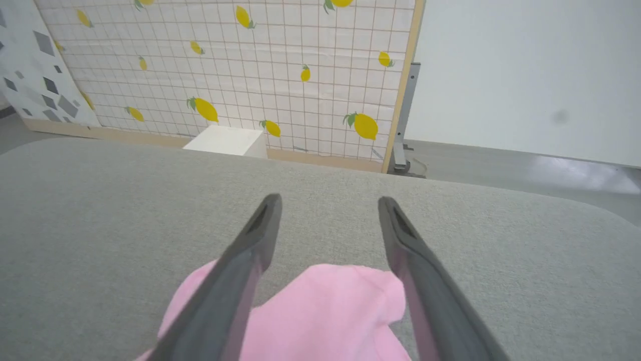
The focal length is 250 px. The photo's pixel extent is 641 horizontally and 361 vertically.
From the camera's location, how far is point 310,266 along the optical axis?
217 mm

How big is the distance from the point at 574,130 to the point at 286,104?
1036 millimetres

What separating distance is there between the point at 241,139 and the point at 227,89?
0.177 metres

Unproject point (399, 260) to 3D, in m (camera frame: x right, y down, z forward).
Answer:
(0.027, 0.027, 0.083)

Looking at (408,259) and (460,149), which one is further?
(460,149)

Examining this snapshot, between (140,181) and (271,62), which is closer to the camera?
(140,181)

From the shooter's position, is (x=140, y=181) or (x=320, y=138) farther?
(x=320, y=138)

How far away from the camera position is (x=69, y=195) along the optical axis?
0.312m

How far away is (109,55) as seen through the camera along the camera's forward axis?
0.864m

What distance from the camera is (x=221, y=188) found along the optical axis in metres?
0.328

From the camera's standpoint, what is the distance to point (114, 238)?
0.257 meters

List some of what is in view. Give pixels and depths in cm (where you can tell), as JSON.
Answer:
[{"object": "lemon-patterned tiled panel", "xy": [225, 65], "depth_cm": 80.5}, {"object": "garment", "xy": [325, 311]}]

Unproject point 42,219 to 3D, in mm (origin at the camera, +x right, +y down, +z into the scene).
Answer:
(-328, 47, 276)

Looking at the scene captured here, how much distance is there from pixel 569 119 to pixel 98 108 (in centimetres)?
184.4

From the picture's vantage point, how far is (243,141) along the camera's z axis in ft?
2.869

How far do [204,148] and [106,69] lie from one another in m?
0.522

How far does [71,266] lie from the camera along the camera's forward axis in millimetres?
229

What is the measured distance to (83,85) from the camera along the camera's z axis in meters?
0.969
